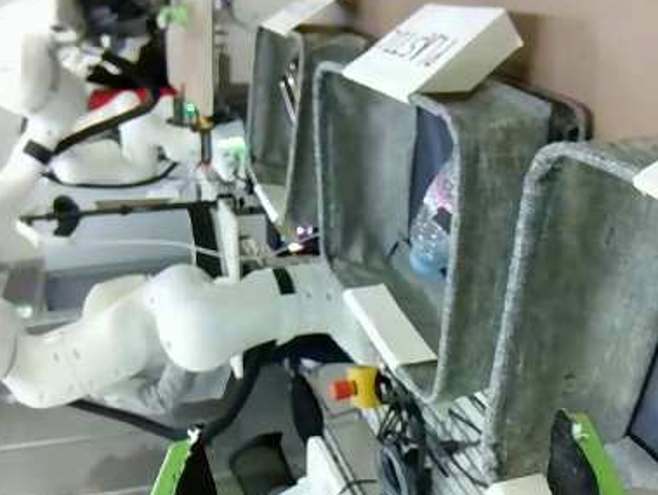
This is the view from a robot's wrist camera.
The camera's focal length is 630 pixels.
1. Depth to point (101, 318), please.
It's about 89 centimeters away.
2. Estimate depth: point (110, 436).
383 centimeters.
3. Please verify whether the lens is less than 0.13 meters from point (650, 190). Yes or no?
No
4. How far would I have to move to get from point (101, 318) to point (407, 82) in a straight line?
Best guess: 65 centimeters.
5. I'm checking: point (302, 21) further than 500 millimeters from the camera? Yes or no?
Yes
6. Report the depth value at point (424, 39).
Approximately 46 centimeters.
